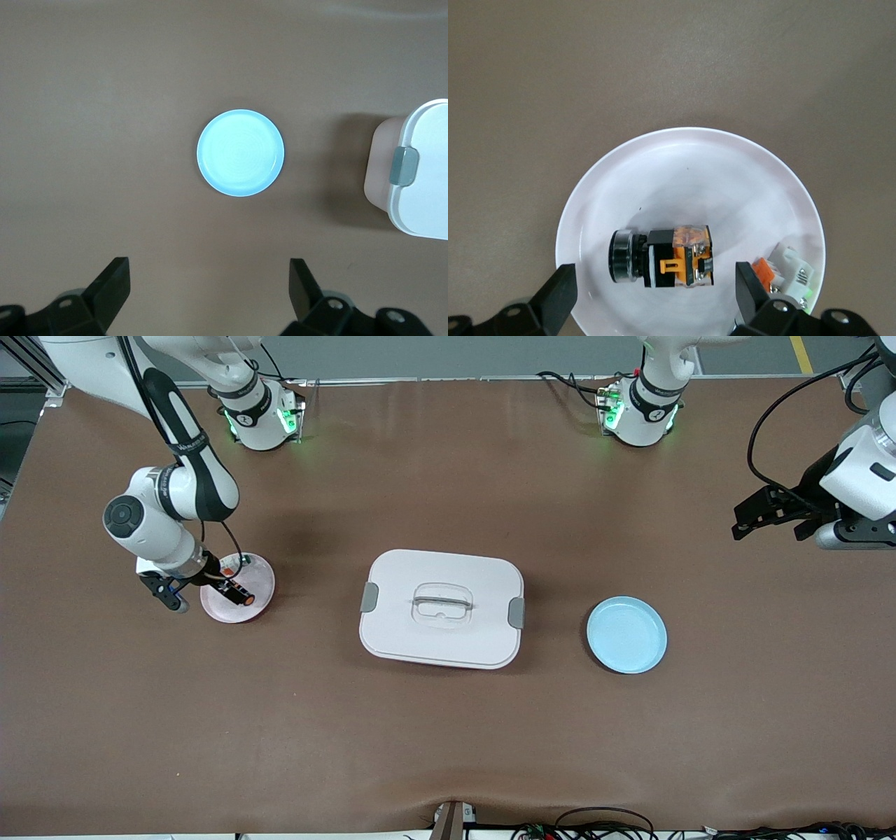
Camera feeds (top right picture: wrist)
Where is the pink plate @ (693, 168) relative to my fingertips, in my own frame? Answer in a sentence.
You'd move 2.5 centimetres right, 5.6 centimetres up and 3.6 centimetres forward.

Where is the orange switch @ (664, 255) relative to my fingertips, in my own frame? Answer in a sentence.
You'd move 0.5 centimetres right, 0.5 centimetres up and 0.5 centimetres forward.

